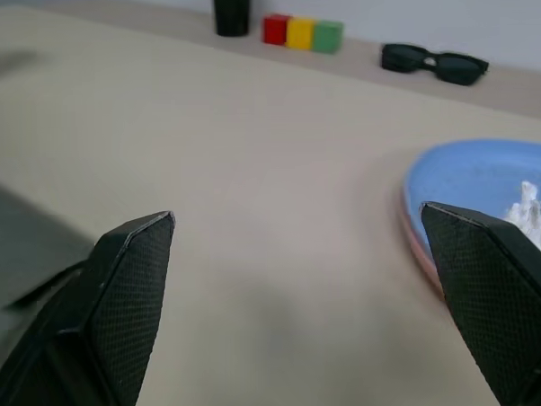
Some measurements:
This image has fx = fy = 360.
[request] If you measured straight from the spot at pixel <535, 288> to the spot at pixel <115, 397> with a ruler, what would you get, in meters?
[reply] about 0.077 m
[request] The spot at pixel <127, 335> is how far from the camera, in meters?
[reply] about 0.068 m
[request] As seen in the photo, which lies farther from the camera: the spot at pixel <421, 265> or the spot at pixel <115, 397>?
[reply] the spot at pixel <421, 265>
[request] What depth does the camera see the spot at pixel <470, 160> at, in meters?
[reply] about 0.270 m
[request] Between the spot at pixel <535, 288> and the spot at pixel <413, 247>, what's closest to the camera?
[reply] the spot at pixel <535, 288>
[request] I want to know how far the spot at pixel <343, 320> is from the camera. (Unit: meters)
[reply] about 0.181 m
